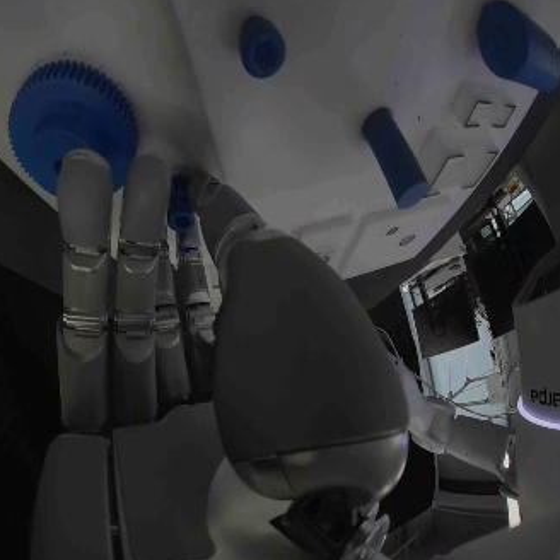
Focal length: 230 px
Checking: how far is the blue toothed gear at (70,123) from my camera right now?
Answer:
The blue toothed gear at (70,123) sits about 2.1in away.
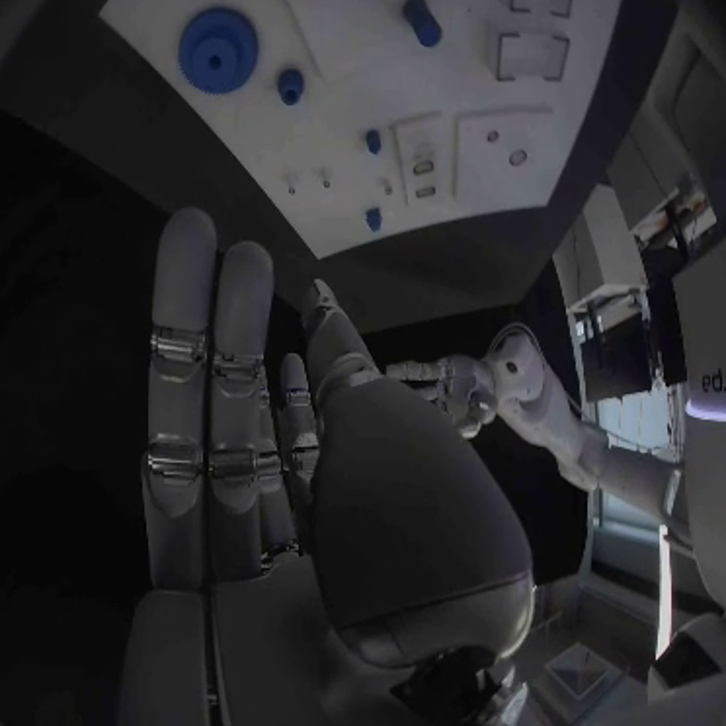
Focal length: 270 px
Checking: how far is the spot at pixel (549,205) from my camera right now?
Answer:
The spot at pixel (549,205) sits about 13.3in away.
